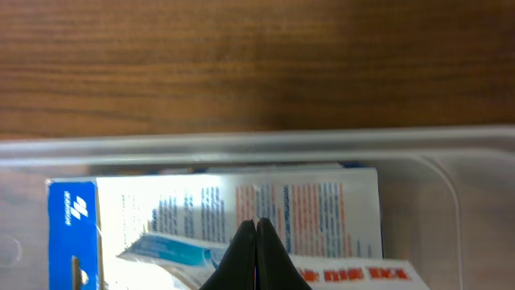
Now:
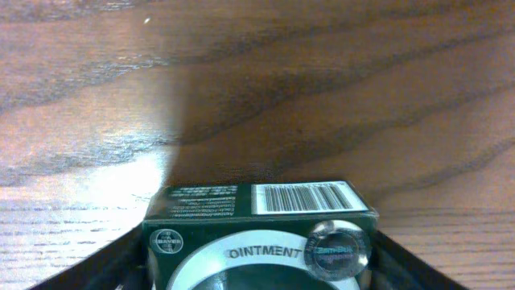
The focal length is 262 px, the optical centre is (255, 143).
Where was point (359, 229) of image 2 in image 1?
moved
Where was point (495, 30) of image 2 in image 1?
out of view
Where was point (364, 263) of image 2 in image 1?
moved
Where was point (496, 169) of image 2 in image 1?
out of view
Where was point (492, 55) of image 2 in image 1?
out of view
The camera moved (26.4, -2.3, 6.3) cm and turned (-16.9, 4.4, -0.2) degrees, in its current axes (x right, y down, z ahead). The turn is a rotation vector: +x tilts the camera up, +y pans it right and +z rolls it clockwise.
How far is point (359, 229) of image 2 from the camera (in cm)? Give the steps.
Same point in image 1: it moved, so can't triangulate
Estimated depth ≈ 7.0 cm
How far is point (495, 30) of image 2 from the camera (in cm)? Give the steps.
Same point in image 1: out of view, so can't triangulate
Estimated depth ≈ 7.6 cm
